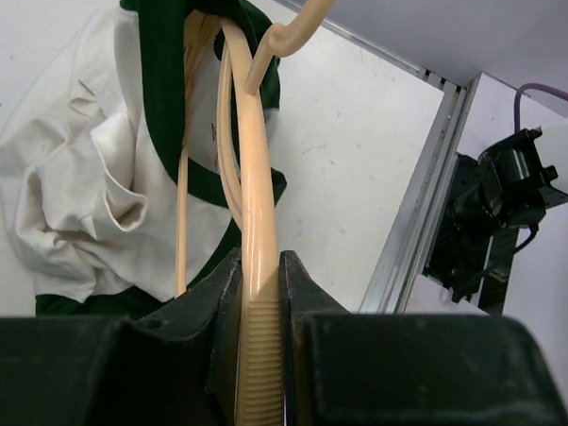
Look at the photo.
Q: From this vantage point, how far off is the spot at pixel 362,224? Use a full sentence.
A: The spot at pixel 362,224 has a depth from the camera of 46.3 centimetres.
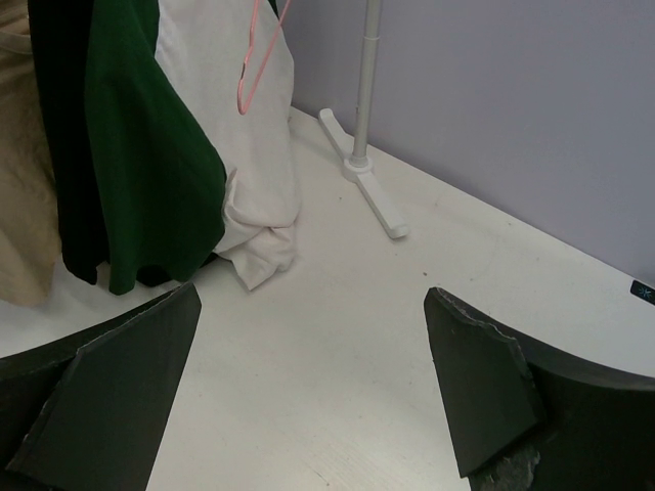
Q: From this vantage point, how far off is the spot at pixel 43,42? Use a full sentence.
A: The spot at pixel 43,42 has a depth from the camera of 36.4 centimetres.
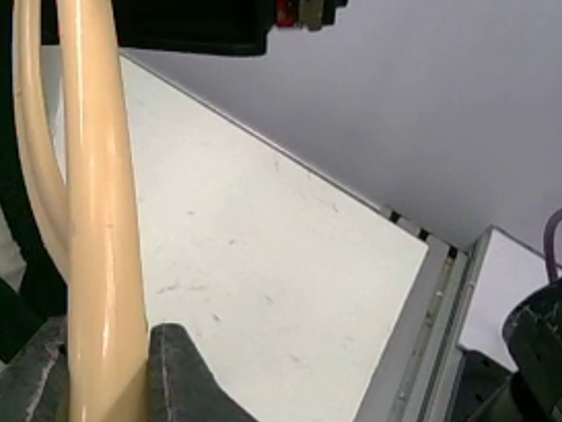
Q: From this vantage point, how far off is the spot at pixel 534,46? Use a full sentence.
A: The spot at pixel 534,46 has a depth from the camera of 69.8 centimetres.
